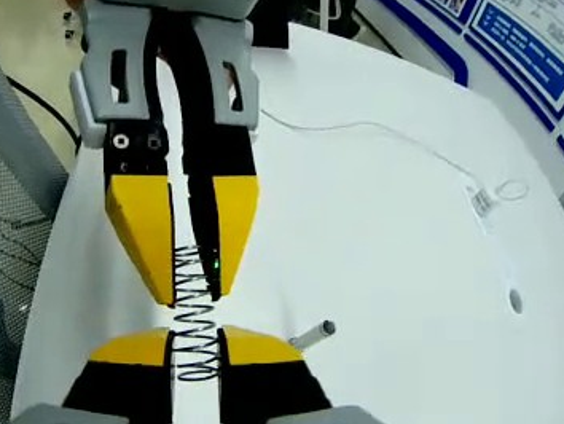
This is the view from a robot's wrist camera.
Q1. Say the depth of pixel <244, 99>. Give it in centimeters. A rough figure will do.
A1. 14 cm

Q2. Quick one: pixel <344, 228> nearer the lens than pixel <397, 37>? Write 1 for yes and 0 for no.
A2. 1

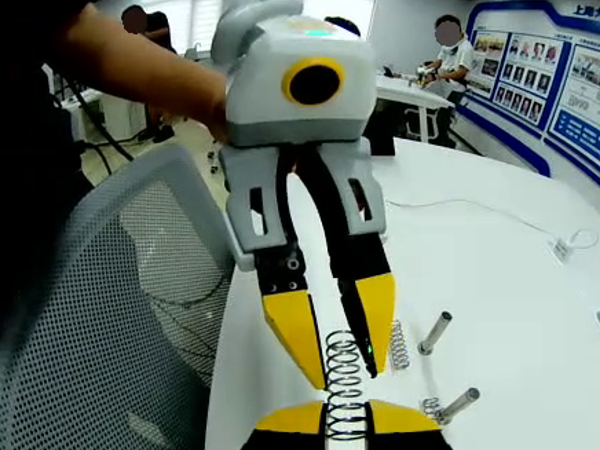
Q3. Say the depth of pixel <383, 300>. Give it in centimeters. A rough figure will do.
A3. 13 cm

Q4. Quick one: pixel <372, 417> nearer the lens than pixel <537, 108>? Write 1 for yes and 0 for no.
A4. 1

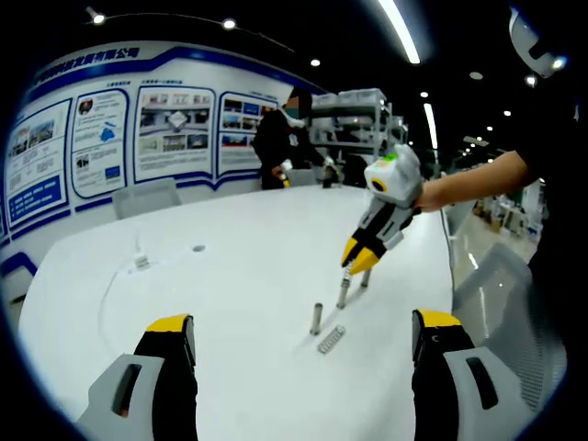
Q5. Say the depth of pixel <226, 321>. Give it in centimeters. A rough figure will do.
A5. 27 cm

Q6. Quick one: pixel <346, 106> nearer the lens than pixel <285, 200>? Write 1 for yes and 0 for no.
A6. 0

